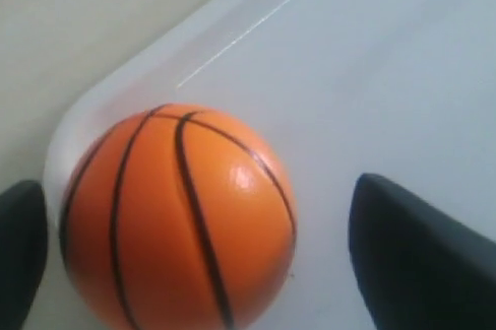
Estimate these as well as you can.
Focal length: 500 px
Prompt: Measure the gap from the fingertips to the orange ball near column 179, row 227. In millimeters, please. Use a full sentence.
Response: The distance from the fingertips to the orange ball near column 179, row 227 is 18 mm.

